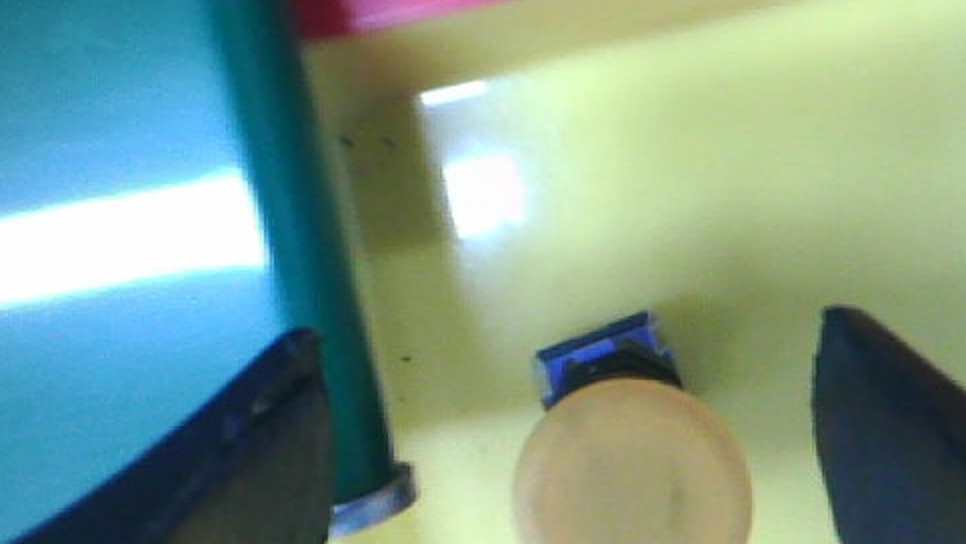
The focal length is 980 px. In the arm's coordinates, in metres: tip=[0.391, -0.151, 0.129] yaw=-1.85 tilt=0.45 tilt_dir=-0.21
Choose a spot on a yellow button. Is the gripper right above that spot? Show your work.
Yellow button: at (633, 481)
Going straight down, the gripper lands at: (599, 306)
Error right in the image: about 0.006 m
Error up in the image: about -0.020 m
Image right, in the arm's axes = (cos(yaw), sin(yaw)) = (cos(-1.85), sin(-1.85)) = (-0.276, -0.961)
Image up, in the arm's axes = (-sin(yaw), cos(yaw)) = (0.961, -0.276)
Move = error right * image right + error up * image up = 0.006 * (-0.276, -0.961) + (-0.020) * (0.961, -0.276) = (-0.021, 0.000) m
New position = tip + move = (0.391, -0.151) + (-0.021, 0.000) = (0.370, -0.151) m
Distance to move = sqrt((-0.021)^2 + 0.000^2) = 0.021 m
Lined up (within 0.02 m)? 0.021 >= 0.02, so no
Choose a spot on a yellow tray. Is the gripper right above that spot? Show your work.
Yellow tray: at (925, 111)
Going straight down, the gripper lands at: (599, 306)
Error right in the image: about 0.077 m
Error up in the image: about 0.044 m
Image right, in the arm's axes = (cos(yaw), sin(yaw)) = (cos(-1.85), sin(-1.85)) = (-0.276, -0.961)
Image up, in the arm's axes = (-sin(yaw), cos(yaw)) = (0.961, -0.276)
Move = error right * image right + error up * image up = 0.077 * (-0.276, -0.961) + 0.044 * (0.961, -0.276) = (0.021, -0.086) m
New position = tip + move = (0.391, -0.151) + (0.021, -0.086) = (0.412, -0.237) m
Distance to move = sqrt(0.021^2 + (-0.086)^2) = 0.089 m
Lined up (within 0.02 m)? 0.089 >= 0.02, so no
